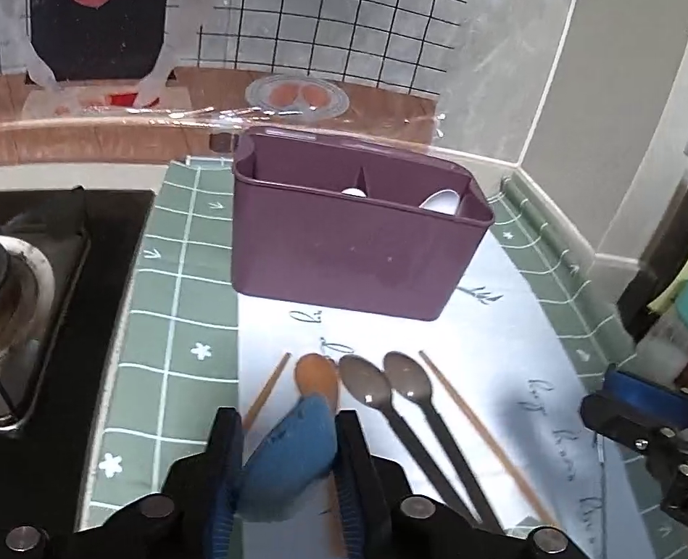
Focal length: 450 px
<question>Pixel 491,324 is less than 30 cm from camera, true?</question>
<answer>no</answer>
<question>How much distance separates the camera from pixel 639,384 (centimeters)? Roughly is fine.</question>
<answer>20</answer>
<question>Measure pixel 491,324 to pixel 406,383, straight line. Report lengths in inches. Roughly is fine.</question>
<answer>5</answer>
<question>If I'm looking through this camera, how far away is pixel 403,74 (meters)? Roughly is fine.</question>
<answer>0.48</answer>
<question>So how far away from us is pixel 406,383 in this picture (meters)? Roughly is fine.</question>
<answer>0.32</answer>
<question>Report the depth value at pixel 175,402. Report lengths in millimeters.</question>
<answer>255</answer>
